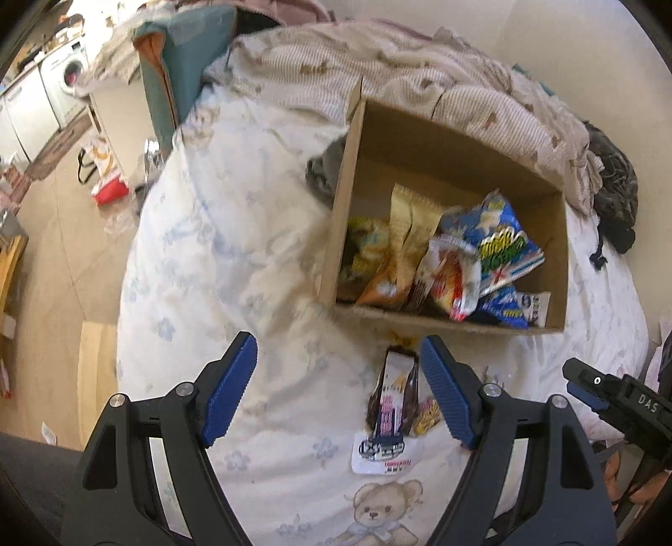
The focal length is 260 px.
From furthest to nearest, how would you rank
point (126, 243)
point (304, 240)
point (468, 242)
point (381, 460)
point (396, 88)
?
point (126, 243)
point (396, 88)
point (304, 240)
point (468, 242)
point (381, 460)

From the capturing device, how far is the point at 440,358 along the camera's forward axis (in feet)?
0.298

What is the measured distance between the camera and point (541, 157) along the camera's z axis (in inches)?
14.40

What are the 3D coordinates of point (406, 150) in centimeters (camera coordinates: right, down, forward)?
(7.5, -13.0, 25.7)

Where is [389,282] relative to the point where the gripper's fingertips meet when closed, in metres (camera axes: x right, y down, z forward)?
(0.041, -0.025, 0.067)

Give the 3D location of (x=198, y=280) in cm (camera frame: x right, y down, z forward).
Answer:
(-14.5, 1.2, 24.1)

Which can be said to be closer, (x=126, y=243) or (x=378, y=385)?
(x=378, y=385)

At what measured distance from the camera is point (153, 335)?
0.206 meters

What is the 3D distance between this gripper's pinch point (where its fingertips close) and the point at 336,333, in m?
0.120

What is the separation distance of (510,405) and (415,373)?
0.185 meters

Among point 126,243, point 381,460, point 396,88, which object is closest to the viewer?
point 381,460

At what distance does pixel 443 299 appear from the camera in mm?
213

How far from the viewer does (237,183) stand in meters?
0.315

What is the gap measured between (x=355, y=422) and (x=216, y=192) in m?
0.312

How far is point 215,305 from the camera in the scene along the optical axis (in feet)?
0.767

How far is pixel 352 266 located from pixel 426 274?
66 mm

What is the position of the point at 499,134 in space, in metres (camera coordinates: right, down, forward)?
(0.312, -0.262, 0.379)

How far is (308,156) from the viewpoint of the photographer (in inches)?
14.42

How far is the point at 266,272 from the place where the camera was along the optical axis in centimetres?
26.4

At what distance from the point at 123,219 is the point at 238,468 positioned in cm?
99.7

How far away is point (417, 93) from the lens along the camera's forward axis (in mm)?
423

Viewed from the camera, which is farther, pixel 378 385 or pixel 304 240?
pixel 304 240

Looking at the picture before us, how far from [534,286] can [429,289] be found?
192 millimetres

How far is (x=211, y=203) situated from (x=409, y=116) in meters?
0.248

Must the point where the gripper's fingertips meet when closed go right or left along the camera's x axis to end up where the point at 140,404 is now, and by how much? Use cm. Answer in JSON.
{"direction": "left", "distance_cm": 6.6}

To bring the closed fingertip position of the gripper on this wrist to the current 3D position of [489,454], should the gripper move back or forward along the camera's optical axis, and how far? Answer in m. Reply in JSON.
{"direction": "back", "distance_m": 0.087}

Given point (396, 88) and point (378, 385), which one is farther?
point (396, 88)
